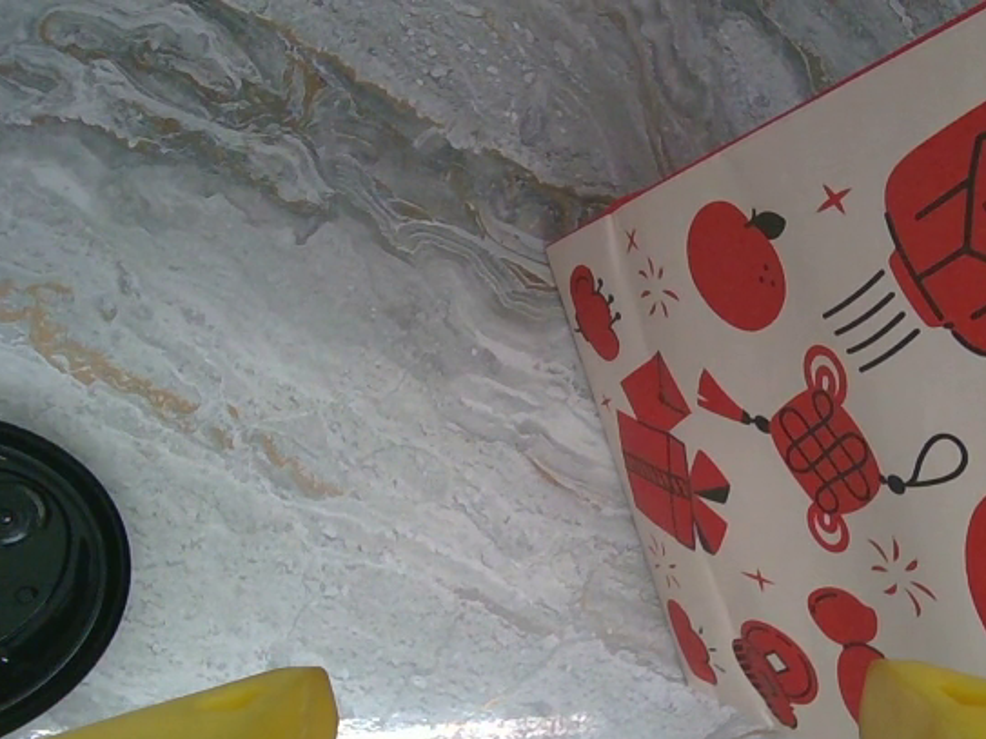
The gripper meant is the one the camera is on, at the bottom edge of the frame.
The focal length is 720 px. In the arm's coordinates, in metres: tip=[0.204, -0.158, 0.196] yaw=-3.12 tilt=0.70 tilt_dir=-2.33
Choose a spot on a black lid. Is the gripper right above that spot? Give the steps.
Black lid: pixel (60, 540)
Spot straight below the gripper: (331, 548)
Gap right in the image ≈ -0.079 m
Gap up in the image ≈ 0.009 m
Image right, in the arm's axes = (cos(yaw), sin(yaw)) = (cos(-3.12), sin(-3.12)) = (-1.000, -0.022)
Image up, in the arm's axes = (-sin(yaw), cos(yaw)) = (0.022, -1.000)
Move = gap right × image right + gap up × image up = -0.079 × (-1.000, -0.022) + 0.009 × (0.022, -1.000) = (0.079, -0.007) m
Target = tip + move = (0.204, -0.158) + (0.079, -0.007) = (0.283, -0.165) m
Length of the move = √(0.079² + (-0.007)²) = 0.079 m
Lined up (within 0.02 m)? 0.079 ≥ 0.02, so no
